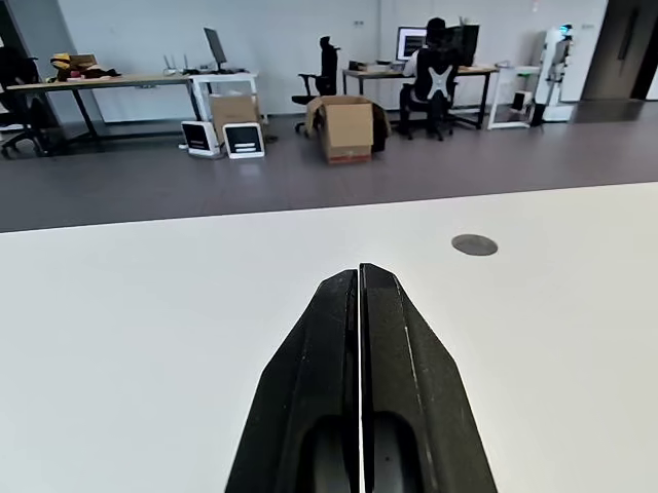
**Tell me the distance from the viewpoint to the spot at pixel (235, 338). Answer in mm.**
276

**Farther one, the small grey round disc near (473, 245) or the spot at pixel (72, 420)?**
small grey round disc near (473, 245)

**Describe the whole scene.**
A closed black gripper points out over a white tabletop that has a round grey disc set on it. Beyond the table is an office-like room with a grey floor, desks, monitors, black chairs and cardboard boxes. Someone is sitting at a desk towards the right, facing away from the camera.

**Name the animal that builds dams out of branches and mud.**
Beavers build dams out of branches and mud.

**Camera-to-spot at pixel (214, 412) range? Answer in mm.**
221

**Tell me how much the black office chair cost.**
Can't tell from the photo.

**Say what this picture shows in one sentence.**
A black gripper is held over a mostly bare white table, with a workspace of desks, chairs and boxes in the background.

**Estimate the distance between the camera and the spot at pixel (569, 394). Answer in mm.**
221

